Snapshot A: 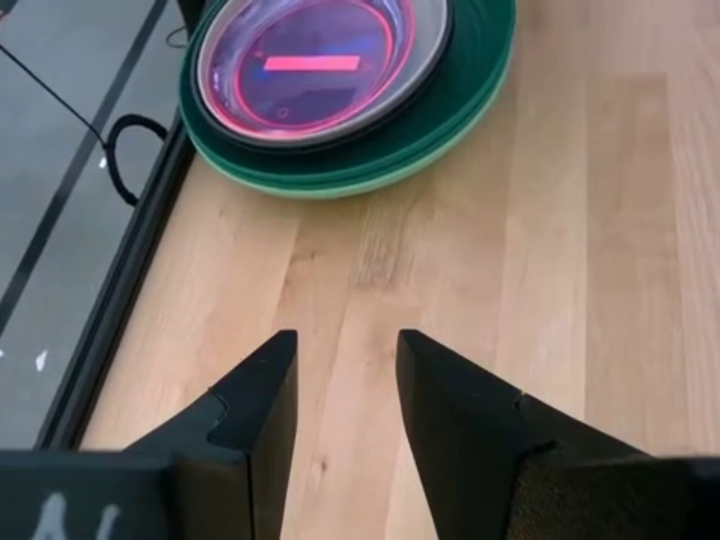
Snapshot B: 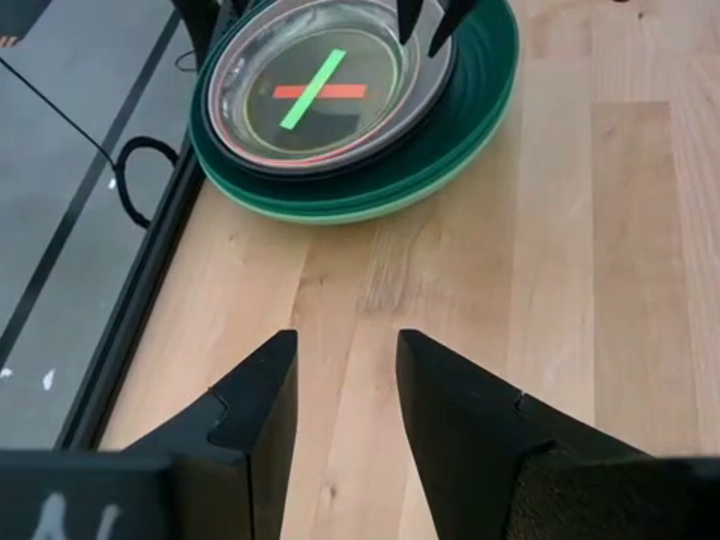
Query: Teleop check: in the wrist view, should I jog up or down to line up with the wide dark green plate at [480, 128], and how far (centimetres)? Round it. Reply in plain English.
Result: In gripper coordinates, the vertical delta from the gripper's pointing axis to the wide dark green plate at [480, 128] is 4 cm up.
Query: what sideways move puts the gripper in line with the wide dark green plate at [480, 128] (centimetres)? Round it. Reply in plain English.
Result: The TCP must translate sideways to align with the wide dark green plate at [480, 128], by 10 cm right.
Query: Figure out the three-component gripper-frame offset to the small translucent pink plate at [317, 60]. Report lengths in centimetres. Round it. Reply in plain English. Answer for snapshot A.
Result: Reaching the small translucent pink plate at [317, 60] means the fingers travel 0 cm left, 8 cm up and 30 cm forward.
